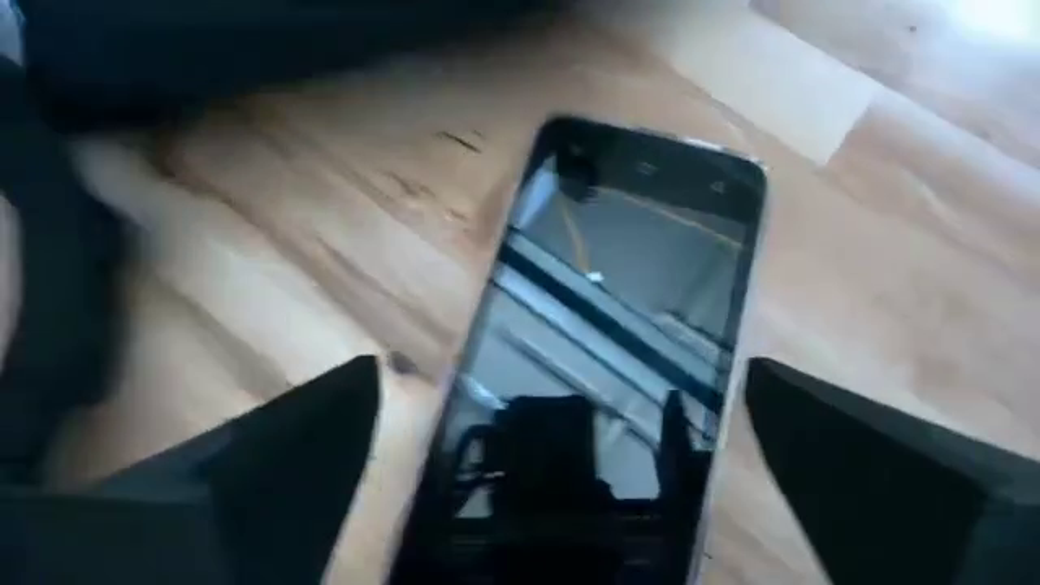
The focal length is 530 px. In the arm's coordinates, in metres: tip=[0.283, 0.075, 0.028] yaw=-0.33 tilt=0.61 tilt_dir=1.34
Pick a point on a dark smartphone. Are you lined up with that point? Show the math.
Dark smartphone: pixel (618, 325)
Where the gripper would land if lowered vertically: (564, 396)
Offset right in the image ≈ 0.016 m
Offset up in the image ≈ 0.020 m
Image right, in the arm's axes = (cos(yaw), sin(yaw)) = (cos(-0.33), sin(-0.33)) = (0.946, -0.324)
Image up, in the arm's axes = (-sin(yaw), cos(yaw)) = (0.324, 0.946)
Move = offset right · image right + offset up · image up = 0.016 · (0.946, -0.324) + 0.020 · (0.324, 0.946) = (0.022, 0.014) m
Target = tip + move = (0.283, 0.075) + (0.022, 0.014) = (0.305, 0.089) m
Length of the move = √(0.022² + 0.014²) = 0.026 m
Lined up (within 0.02 m)? 0.026 ≥ 0.02, so no
